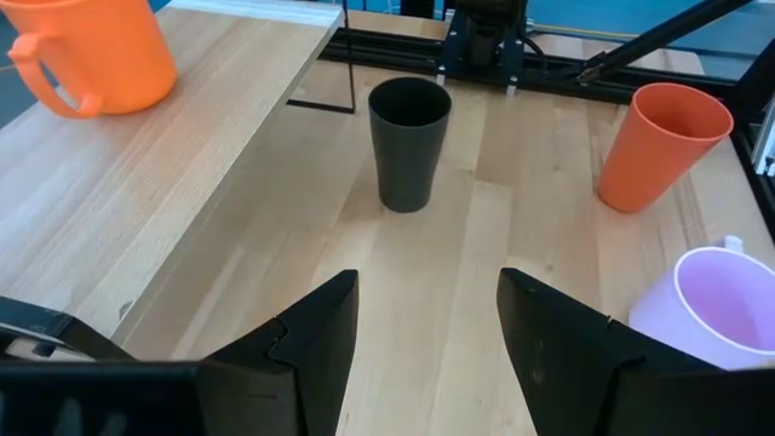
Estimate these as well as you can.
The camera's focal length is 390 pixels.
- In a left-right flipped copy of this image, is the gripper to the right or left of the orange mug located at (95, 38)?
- left
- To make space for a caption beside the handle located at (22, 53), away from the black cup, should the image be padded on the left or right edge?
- left
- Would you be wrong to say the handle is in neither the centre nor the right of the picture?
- no
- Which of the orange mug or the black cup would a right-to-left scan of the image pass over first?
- the black cup
